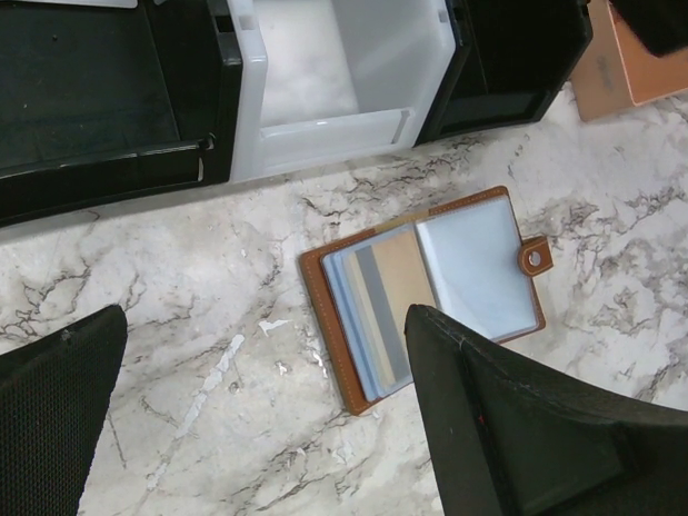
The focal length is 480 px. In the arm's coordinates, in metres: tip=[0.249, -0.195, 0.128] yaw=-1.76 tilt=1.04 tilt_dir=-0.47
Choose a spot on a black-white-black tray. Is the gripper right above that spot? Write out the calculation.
Black-white-black tray: pixel (219, 93)
Going straight down, the gripper lands at: (178, 311)
Gap right in the picture ≈ -0.001 m
Gap up in the picture ≈ 0.090 m
Picture right, in the arm's axes = (cos(yaw), sin(yaw)) = (cos(-1.76), sin(-1.76)) = (-0.188, -0.982)
Picture up, in the arm's axes = (-sin(yaw), cos(yaw)) = (0.982, -0.188)
Move = gap right * picture right + gap up * picture up = -0.001 * (-0.188, -0.982) + 0.090 * (0.982, -0.188) = (0.089, -0.016) m
Target = tip + move = (0.249, -0.195) + (0.089, -0.016) = (0.338, -0.211) m
Length of the move = sqrt(0.089^2 + (-0.016)^2) = 0.090 m
Lined up (within 0.02 m)? 0.090 >= 0.02, so no
